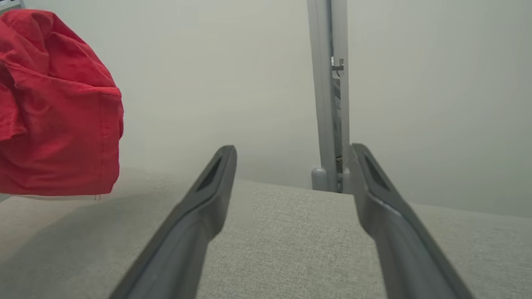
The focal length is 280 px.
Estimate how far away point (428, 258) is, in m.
0.062
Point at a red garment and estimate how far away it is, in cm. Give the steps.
Pixel: (27, 110)
Opposite edges: (25, 9), (25, 193)
Apparent size = 193 - 9 = 184 px
Actual size ≈ 17.2 cm
Distance from the camera = focal length × actual size / apparent size = 280 × 17.2 / 184 = 26.2 cm
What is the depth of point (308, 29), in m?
0.553
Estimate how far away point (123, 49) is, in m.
0.767
